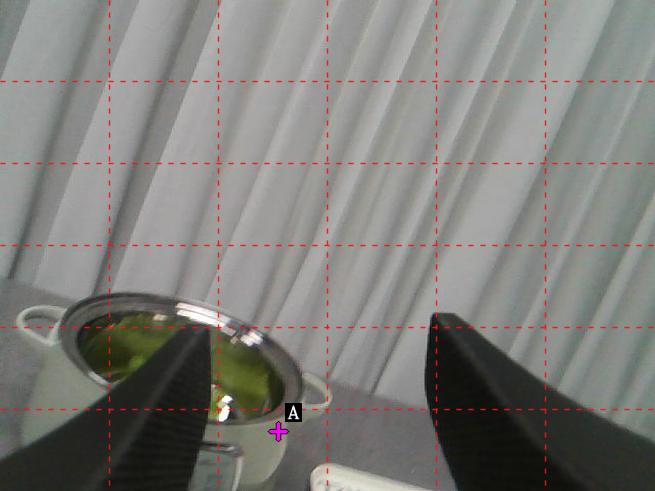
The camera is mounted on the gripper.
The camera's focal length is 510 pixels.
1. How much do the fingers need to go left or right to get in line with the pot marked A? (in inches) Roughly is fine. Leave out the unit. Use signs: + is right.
-1
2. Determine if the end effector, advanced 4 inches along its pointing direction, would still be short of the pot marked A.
Yes.
